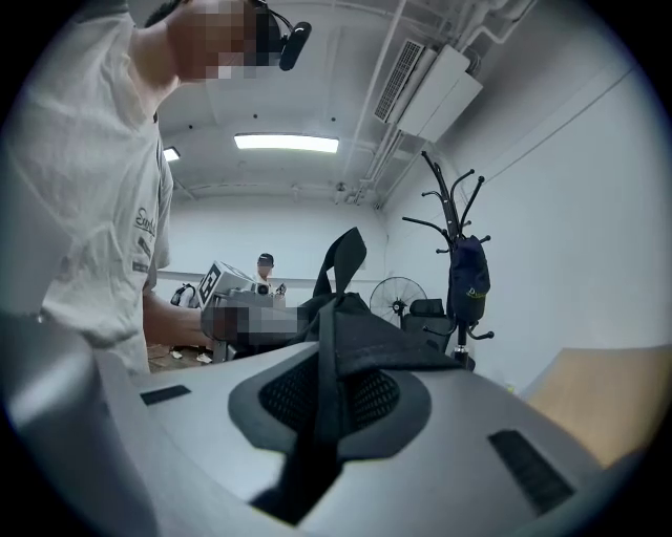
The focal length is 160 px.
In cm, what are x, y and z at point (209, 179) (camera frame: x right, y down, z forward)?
(-238.6, -160.9, 229.1)

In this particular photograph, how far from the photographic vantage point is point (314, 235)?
9.164 ft

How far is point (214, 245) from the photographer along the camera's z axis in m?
2.448

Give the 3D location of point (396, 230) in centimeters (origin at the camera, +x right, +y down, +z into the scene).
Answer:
(104.8, -61.9, 265.2)

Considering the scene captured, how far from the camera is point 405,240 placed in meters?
2.376

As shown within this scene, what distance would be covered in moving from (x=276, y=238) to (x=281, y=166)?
4.052 feet

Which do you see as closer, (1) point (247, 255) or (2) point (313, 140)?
(2) point (313, 140)

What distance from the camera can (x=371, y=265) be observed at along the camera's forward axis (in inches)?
113.13

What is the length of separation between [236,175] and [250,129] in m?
0.978

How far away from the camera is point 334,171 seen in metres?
2.436

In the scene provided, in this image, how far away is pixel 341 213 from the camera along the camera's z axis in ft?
9.699

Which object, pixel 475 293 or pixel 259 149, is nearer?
pixel 475 293

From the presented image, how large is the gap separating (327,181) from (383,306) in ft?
7.567

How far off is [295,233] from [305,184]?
0.911m

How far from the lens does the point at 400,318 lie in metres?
1.870

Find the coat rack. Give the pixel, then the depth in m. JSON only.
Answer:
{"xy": [454, 224], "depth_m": 0.508}

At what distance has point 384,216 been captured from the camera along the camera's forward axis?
3.040 meters

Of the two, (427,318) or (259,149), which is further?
(259,149)
